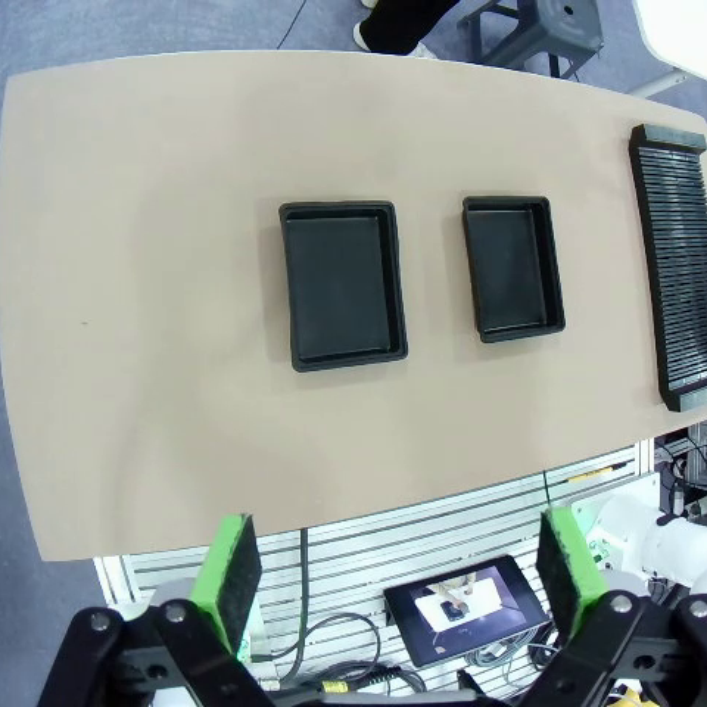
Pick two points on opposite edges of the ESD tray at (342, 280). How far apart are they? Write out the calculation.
True span: about 19.1 cm
Edges: (335, 202), (350, 366)
Span in the image = sqrt((350 - 335)^2 + (366 - 202)^2) = 165 px
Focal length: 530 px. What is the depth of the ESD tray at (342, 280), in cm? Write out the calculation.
Distance from the camera = focal length * true span / span in the image = 530 * 19.1 / 165 = 61.4 cm
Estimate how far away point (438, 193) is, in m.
0.665
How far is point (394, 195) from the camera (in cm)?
64.4
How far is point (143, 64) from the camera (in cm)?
52.0
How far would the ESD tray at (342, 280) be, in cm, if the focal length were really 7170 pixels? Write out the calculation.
Distance from the camera = focal length * true span / span in the image = 7170 * 19.1 / 165 = 830.0 cm
